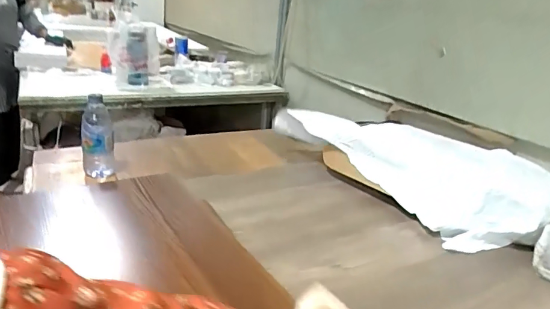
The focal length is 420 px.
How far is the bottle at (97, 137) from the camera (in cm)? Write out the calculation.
Endpoints: (95, 94), (98, 180)
Real size ~ 19.8 cm
Apparent size = sqrt((98 - 95)**2 + (180 - 94)**2) = 86 px
Depth = focal length * real size / apparent size = 420 * 19.8 / 86 = 96.7 cm
